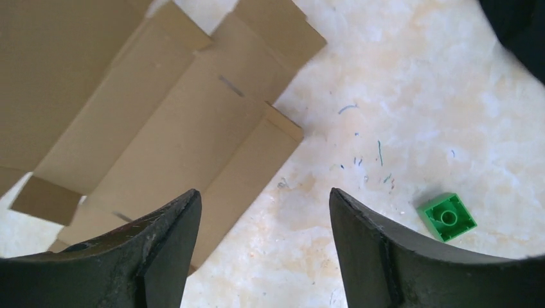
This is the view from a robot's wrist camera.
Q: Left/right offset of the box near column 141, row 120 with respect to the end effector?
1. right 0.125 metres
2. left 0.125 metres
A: 2. left 0.125 metres
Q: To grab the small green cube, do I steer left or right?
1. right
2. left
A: 1. right
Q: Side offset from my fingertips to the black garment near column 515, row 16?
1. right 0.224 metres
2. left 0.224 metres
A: 1. right 0.224 metres
